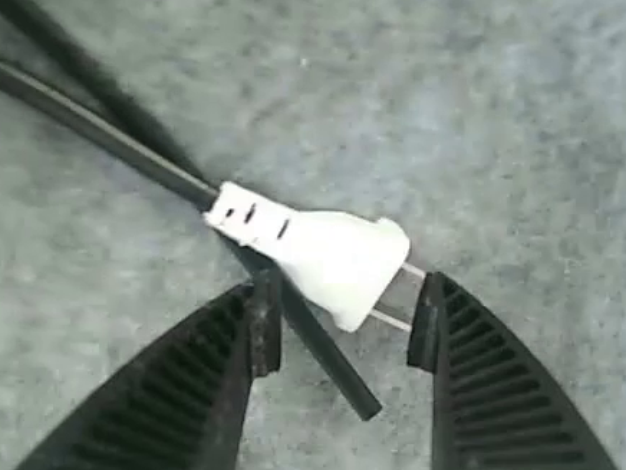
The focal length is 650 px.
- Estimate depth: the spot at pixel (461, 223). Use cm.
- about 14.3 centimeters
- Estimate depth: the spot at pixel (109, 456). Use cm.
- about 8.5 centimeters
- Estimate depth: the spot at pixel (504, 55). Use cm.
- about 12.9 centimeters
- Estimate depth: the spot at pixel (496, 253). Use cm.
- about 14.7 centimeters
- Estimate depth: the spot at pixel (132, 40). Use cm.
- about 11.9 centimeters
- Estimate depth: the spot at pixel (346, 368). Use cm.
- about 15.0 centimeters
